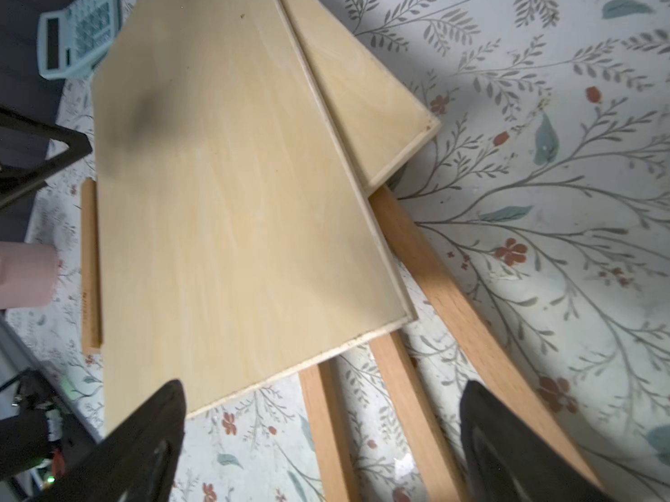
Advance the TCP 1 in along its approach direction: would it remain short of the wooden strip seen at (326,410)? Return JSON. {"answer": true}
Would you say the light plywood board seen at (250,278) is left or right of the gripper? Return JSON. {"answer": "left"}
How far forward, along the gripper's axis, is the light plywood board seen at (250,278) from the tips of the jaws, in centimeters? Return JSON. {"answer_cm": 10.2}
